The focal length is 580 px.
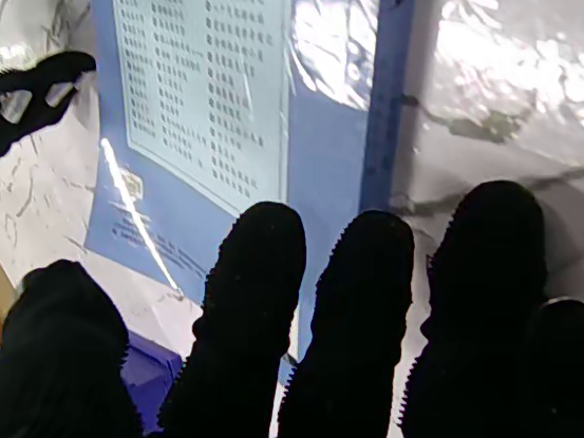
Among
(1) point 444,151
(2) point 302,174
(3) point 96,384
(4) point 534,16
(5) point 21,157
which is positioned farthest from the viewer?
(5) point 21,157

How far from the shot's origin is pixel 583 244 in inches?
3.90

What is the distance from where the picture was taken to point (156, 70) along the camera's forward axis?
19.8cm

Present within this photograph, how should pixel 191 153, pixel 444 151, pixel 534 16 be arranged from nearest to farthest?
pixel 534 16 < pixel 444 151 < pixel 191 153

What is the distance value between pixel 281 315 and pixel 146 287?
206 millimetres

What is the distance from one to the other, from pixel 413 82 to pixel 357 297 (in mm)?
47

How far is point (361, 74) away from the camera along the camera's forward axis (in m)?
0.125

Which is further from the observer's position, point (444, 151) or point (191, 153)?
point (191, 153)

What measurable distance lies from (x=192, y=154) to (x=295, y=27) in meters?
0.067

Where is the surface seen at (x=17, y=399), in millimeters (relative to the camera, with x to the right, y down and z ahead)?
(-31, 21, 64)

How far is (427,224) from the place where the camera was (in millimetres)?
128

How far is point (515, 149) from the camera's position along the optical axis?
106 millimetres

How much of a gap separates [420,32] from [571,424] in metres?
0.077

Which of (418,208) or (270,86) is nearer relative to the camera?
(418,208)

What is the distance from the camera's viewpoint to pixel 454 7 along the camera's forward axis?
0.361 feet

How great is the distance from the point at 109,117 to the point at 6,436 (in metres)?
0.194

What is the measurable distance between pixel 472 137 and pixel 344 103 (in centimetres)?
3.1

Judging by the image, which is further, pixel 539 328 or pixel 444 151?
pixel 444 151

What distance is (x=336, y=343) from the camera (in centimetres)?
10.4

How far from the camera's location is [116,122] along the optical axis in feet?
0.769

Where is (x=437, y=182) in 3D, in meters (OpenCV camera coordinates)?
(0.031, -0.007, 0.123)

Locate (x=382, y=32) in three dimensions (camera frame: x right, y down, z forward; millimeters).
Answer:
(18, -37, 119)

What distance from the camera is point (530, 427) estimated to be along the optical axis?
83 mm
